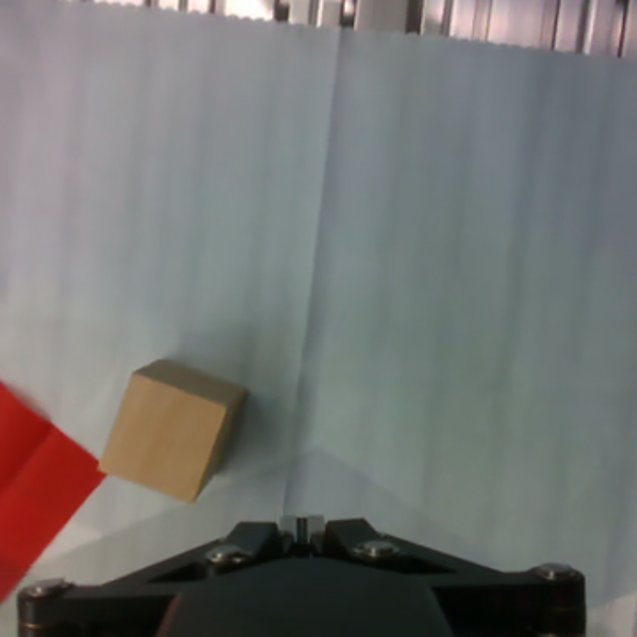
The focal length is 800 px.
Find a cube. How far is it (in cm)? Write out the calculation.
Position in the image: (179, 406)
Edges: (150, 487), (194, 370)
Size in pixels = √((194 - 150)² + (487 - 370)²) = 125 px
True size ≈ 7.4 cm
Distance from the camera = focal length × true size / size in pixels = 800 × 7.4 / 125 = 47.4 cm
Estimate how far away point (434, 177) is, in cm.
48.6
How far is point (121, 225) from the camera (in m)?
0.50
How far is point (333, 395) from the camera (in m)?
0.50
